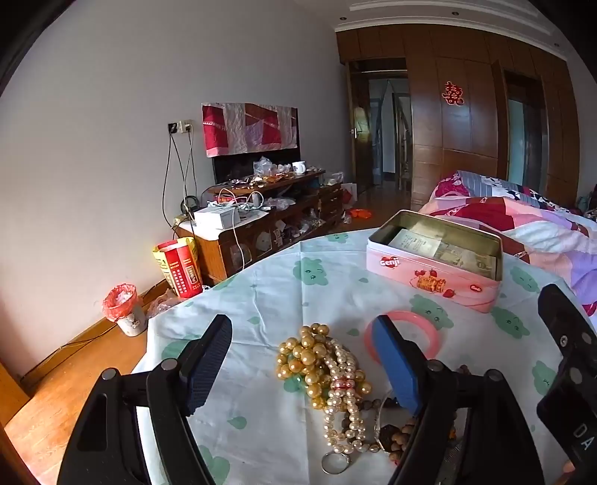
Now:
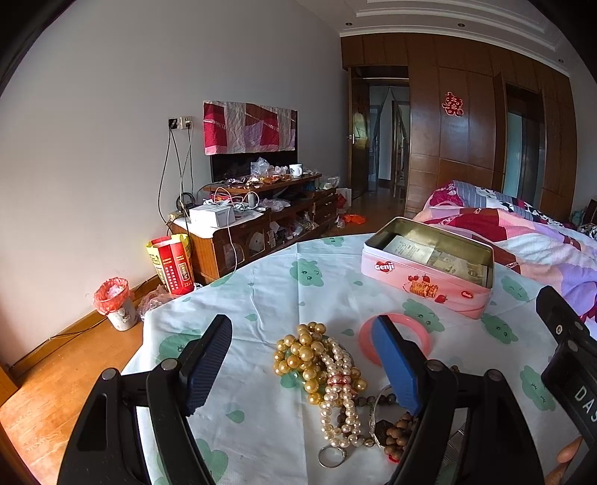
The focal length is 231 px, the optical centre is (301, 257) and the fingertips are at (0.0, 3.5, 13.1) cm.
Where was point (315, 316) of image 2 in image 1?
[318, 317]
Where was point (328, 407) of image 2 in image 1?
[331, 413]
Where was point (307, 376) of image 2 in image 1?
[310, 381]
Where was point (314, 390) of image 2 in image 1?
[317, 395]
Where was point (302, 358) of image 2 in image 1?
[304, 361]
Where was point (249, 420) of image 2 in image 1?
[251, 426]
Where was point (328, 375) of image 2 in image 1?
[331, 379]
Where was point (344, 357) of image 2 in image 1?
[348, 360]
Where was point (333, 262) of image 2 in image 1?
[337, 259]
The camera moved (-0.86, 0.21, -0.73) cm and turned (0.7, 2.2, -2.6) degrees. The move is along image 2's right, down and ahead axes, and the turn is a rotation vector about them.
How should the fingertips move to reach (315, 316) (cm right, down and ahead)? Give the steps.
In image 1: (318, 317)
Lens distortion: small
With the camera's turn undone = (318, 317) rotated by (-0.7, -2.2, 2.6) degrees = (306, 320)
Shift in x = 306 − 315 = -9 px, too small to triangulate
Estimated depth ≈ 25.0 cm
Right of the camera ≈ 1.6 cm
Down from the camera ≈ 6.6 cm
From the fingertips = (right, down, depth) − fingertips = (1.6, 6.6, 25.0) − (0.0, 3.5, 13.1) = (1.6, 3.1, 11.9) cm
Between the fingers? no
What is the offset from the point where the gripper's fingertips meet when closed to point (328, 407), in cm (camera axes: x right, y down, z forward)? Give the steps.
In image 1: (331, 413)
Lens distortion: significant, but it mostly cancels in the depth
With the camera's turn undone = (331, 413) rotated by (-0.7, -2.2, 2.6) degrees = (315, 418)
Shift in x = 315 − 328 = -13 px
Pixels from centre = 315 − 301 = 14 px
Depth = (focal length × move right − pixels from centre × move ahead) / shift = (231 × (-0.86) − 14 × (-0.73)) / (-13) = (-198.66 − (-10.22)) / (-13) = -188.44 / (-13) = 14.5 cm
Right of the camera ≈ 2.1 cm
Down from the camera ≈ 11.3 cm
From the fingertips = (right, down, depth) − fingertips = (2.1, 11.3, 14.5) − (0.0, 3.5, 13.1) = (2.1, 7.8, 1.4) cm
Between the fingers? no
